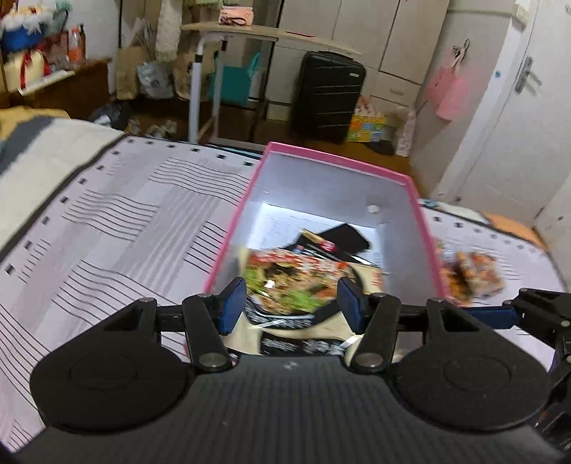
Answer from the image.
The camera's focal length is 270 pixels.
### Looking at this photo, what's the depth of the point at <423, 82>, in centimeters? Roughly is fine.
146 cm

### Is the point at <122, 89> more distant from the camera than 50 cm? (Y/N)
Y

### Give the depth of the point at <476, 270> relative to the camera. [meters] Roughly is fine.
0.32 m

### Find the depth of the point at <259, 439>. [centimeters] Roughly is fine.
4 cm

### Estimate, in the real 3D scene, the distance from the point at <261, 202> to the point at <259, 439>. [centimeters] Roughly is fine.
37 cm

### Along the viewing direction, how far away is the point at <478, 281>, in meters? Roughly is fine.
0.30 m

